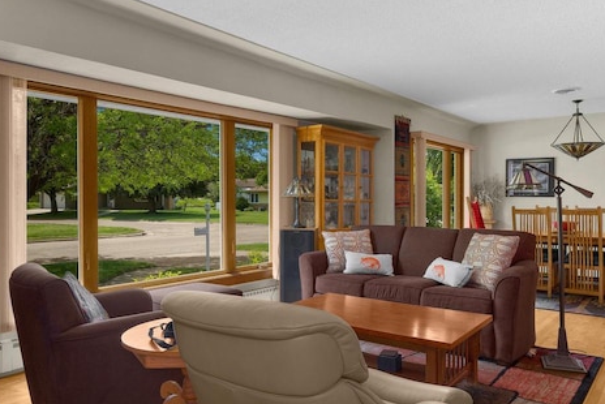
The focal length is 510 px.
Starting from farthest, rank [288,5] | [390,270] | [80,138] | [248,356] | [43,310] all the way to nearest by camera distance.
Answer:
[390,270] > [80,138] > [288,5] > [43,310] > [248,356]

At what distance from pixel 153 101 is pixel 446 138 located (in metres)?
4.76

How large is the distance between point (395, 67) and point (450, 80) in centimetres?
83

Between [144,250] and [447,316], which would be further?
[144,250]

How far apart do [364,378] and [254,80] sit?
3495 millimetres

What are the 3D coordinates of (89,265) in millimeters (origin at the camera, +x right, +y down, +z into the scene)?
(-1634, 485, 3896)

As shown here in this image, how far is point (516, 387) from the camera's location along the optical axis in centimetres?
327

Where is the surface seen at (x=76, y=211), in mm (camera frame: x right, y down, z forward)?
(-1732, 75, 3892)

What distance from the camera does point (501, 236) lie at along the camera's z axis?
432 cm

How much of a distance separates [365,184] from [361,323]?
333 cm

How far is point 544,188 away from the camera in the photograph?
7916 mm

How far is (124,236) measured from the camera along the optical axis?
4242 millimetres

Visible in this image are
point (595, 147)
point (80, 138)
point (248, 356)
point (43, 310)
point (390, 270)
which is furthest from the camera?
point (595, 147)

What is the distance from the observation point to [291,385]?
1.28 m

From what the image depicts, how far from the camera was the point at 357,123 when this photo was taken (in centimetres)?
587

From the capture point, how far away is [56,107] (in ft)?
12.5

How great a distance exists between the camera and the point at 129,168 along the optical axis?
4248 mm

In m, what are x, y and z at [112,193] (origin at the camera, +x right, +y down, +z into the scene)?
(-1.54, -0.07, 4.14)

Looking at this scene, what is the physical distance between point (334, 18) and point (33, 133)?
91.5 inches

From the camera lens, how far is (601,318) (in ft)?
16.6

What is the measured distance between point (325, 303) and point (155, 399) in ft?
4.73

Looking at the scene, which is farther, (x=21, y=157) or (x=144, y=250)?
(x=144, y=250)
